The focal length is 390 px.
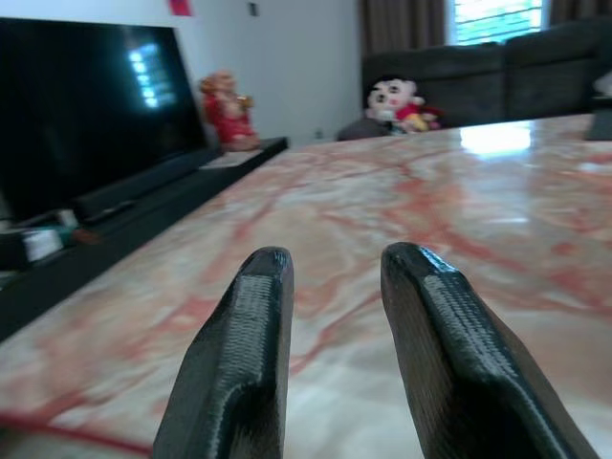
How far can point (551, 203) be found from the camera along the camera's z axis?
1.459 feet

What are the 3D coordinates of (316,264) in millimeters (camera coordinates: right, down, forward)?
(7, 39, 414)

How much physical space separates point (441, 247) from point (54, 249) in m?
1.043

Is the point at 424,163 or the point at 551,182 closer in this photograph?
the point at 551,182

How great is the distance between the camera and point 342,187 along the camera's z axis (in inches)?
25.19

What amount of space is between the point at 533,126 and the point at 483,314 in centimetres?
87.2

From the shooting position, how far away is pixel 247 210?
2.043 ft

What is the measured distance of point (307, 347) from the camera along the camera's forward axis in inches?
11.59

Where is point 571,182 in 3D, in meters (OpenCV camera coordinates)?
(0.334, -0.058, 0.492)

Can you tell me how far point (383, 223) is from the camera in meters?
0.479

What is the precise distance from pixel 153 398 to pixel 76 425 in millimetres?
52

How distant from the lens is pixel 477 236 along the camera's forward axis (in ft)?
1.326

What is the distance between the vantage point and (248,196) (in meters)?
0.700

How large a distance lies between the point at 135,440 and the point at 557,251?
0.369m

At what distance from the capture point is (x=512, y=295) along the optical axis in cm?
30.4

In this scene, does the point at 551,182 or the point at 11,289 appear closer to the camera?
the point at 551,182

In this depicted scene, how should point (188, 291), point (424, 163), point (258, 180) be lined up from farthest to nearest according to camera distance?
point (258, 180), point (424, 163), point (188, 291)

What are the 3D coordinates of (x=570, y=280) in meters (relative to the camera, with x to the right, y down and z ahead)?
(0.208, 0.042, 0.307)

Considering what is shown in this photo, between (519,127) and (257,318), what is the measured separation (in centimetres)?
88.8

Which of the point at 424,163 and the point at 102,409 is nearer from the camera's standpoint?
the point at 102,409

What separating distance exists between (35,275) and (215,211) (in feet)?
2.078

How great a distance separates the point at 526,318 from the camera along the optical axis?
0.913 ft

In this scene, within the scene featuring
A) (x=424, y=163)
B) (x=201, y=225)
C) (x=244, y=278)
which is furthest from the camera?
(x=424, y=163)
